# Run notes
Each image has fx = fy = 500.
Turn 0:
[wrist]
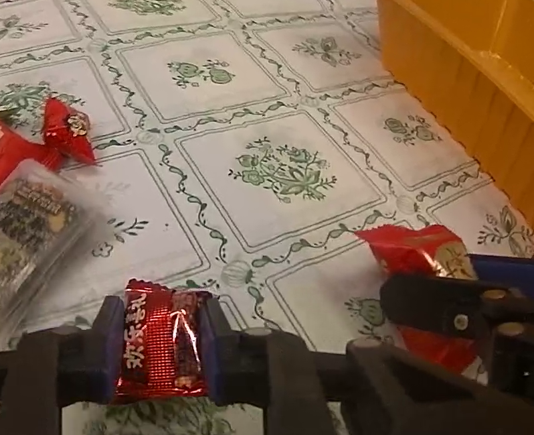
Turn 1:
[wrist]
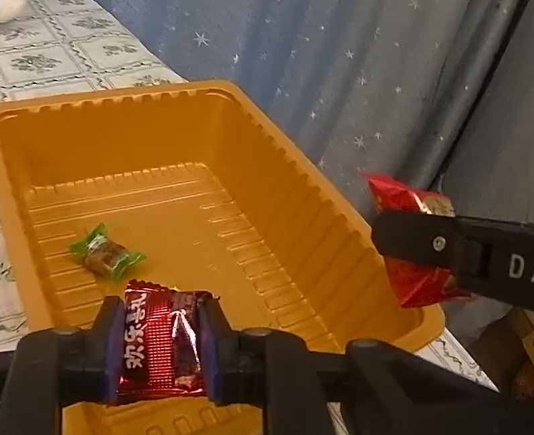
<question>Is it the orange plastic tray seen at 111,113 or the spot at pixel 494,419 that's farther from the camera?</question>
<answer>As for the orange plastic tray seen at 111,113 and the spot at pixel 494,419, the farther away is the orange plastic tray seen at 111,113.</answer>
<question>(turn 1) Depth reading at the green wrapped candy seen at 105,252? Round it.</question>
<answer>Along the camera's viewing axis, the green wrapped candy seen at 105,252 is 30 cm out.</answer>
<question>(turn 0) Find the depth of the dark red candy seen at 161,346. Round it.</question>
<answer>From the lens, the dark red candy seen at 161,346 is about 14 cm away.</answer>
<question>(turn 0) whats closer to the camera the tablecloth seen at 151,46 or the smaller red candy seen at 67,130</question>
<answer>Looking at the tablecloth seen at 151,46 and the smaller red candy seen at 67,130, what sits nearer the lens is the smaller red candy.</answer>
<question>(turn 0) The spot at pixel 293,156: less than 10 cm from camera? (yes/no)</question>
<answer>No.</answer>
